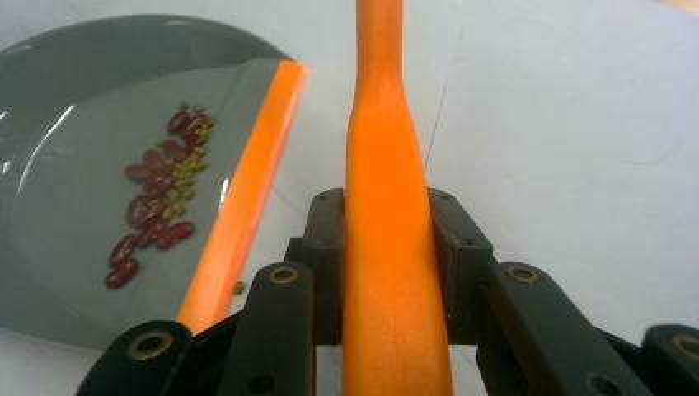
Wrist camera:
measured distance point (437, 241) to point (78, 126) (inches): 8.3
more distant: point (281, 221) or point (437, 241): point (281, 221)
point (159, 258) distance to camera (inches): 6.2
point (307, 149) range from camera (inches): 7.4
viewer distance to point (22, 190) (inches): 6.9
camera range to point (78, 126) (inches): 7.8
